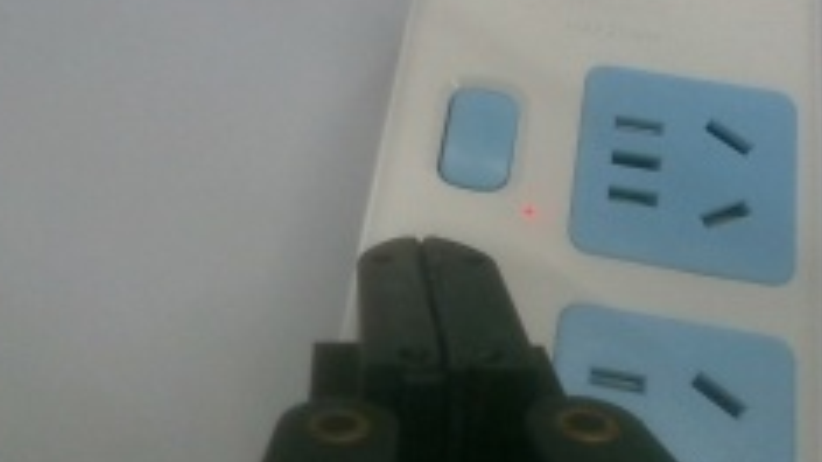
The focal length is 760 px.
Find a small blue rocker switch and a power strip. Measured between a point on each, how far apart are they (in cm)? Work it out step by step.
Small blue rocker switch: at (480, 138), depth ≈ 12.4 cm
Power strip: at (645, 183), depth ≈ 12.0 cm
Gap in the image plane ≈ 2.6 cm
Depth gap = 12.4 − 12.0 = 0.4 cm
Straight-line distance = √(gap in the image plane² + depth gap²) = √(2.6² + 0.4²) = 2.6 cm
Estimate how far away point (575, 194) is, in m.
0.120
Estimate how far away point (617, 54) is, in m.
0.129
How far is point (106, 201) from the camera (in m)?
0.154
